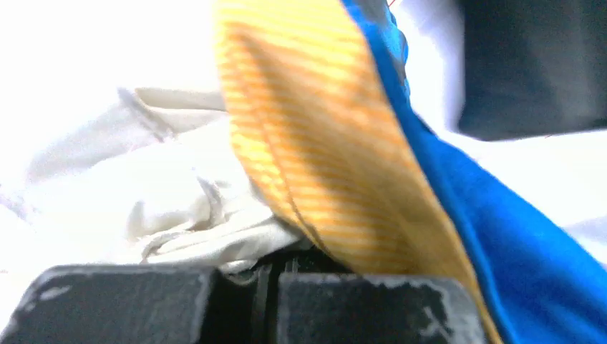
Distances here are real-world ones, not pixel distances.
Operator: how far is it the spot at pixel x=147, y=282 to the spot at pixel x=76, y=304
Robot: 7 mm.
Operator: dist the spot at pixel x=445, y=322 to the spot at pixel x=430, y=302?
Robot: 2 mm.
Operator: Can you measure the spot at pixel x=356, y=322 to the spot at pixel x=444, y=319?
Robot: 9 mm.
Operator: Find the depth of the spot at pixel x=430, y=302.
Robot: 32 mm.
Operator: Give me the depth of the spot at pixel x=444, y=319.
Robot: 31 mm.
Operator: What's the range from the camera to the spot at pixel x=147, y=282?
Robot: 33 mm.
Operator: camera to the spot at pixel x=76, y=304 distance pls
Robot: 32 mm.
